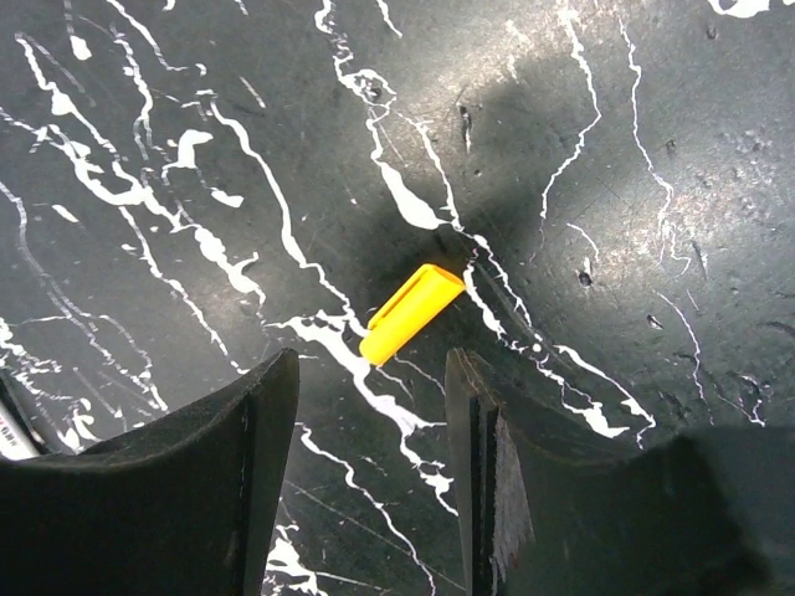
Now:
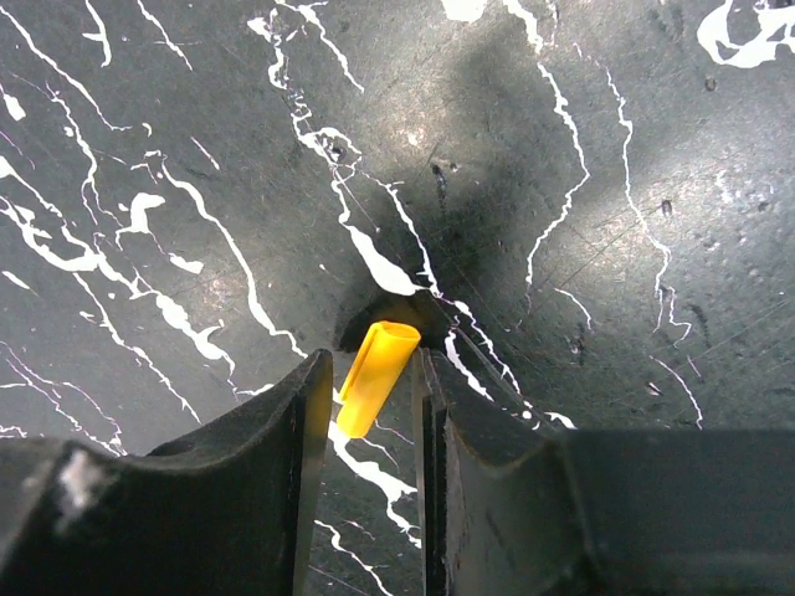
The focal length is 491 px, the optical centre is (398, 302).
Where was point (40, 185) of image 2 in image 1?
[97, 122]
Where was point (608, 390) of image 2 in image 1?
[613, 323]
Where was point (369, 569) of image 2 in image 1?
[380, 506]
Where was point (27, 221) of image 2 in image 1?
[82, 156]
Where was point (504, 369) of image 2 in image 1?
[518, 302]
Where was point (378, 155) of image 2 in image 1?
[410, 96]
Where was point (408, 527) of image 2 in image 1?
[419, 462]
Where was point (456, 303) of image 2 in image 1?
[475, 237]
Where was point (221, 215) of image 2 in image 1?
[263, 151]
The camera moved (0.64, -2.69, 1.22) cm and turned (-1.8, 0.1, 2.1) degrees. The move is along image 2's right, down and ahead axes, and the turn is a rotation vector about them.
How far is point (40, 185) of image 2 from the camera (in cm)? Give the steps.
Match in image 1: (97, 122)
Lens distortion: small
With the camera's turn undone = (97, 122) rotated by (1.8, -0.1, -2.1) degrees = (85, 115)
Disparity in y = 115 - 185 = -70 px
Pixels from centre = 115 - 302 = -187 px
Depth = (focal length · move down - pixels from centre · move ahead) / disparity = (491 · (-2.69) - (-187) · 1.22) / (-70) = (-1320.79 - (-228.14)) / (-70) = -1092.65 / (-70) = 15.6 cm
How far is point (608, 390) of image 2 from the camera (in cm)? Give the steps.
Match in image 1: (613, 323)
Lens distortion: small
With the camera's turn undone = (613, 323) rotated by (1.8, -0.1, -2.1) degrees = (612, 300)
Disparity in y = 300 - 390 = -90 px
Pixels from centre = 300 - 302 = -2 px
Depth = (focal length · move down - pixels from centre · move ahead) / disparity = (491 · (-2.69) - (-2) · 1.22) / (-90) = (-1320.79 - (-2.44)) / (-90) = -1318.35 / (-90) = 14.6 cm
